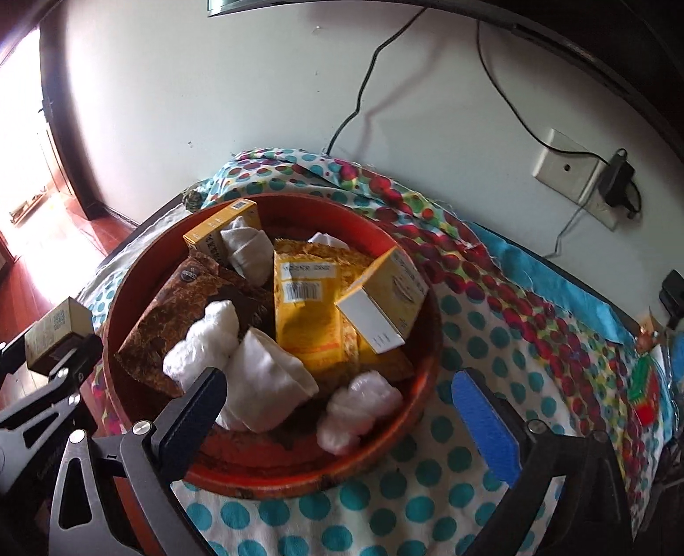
**Where in the image do you see the brown snack bag, and how far from the camera (in millimetres)? Not visible? Then just say "null".**
column 183, row 319, 194 mm

**Locate the polka-dot cloth with one point. Not visible? Then just say "null".**
column 385, row 512

**Locate the bowl with one point. Not visible? Then just say "null".**
column 122, row 293

**what depth is the surface at column 147, row 214 at
Give it in millimetres. Number only.**
945

**yellow packet visible? (yes/no)**
yes

**Compared with the surface at column 135, row 236, is the surface at column 274, row 223 farther from the camera? (yes/no)**
no

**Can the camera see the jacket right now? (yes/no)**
no

